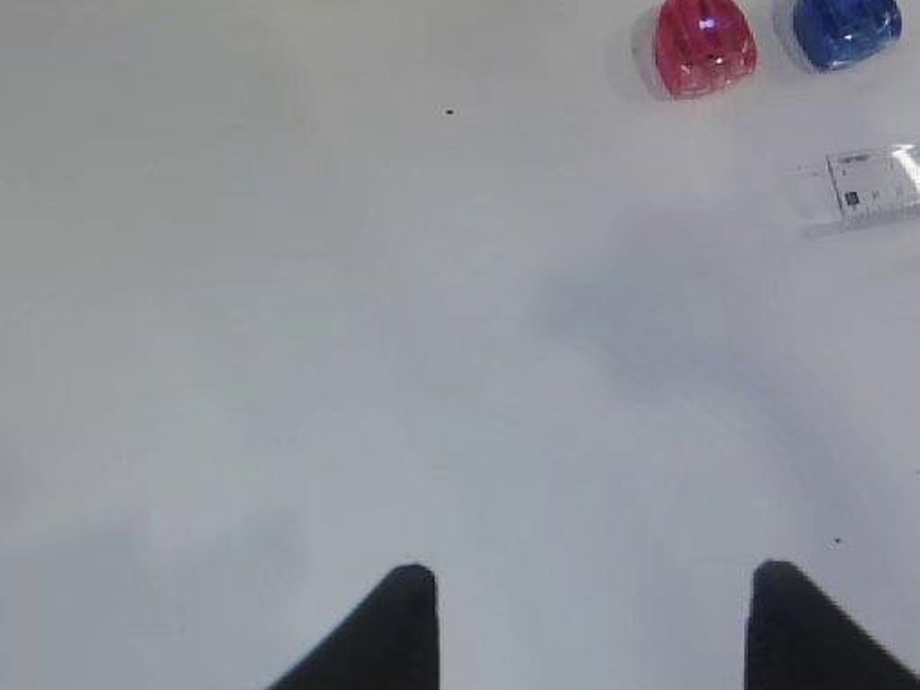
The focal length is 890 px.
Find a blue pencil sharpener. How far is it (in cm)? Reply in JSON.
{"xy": [844, 24], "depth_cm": 35.8}
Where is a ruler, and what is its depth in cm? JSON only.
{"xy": [861, 187], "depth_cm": 34.4}
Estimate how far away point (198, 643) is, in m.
0.312
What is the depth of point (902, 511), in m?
0.331
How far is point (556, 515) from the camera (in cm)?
32.6
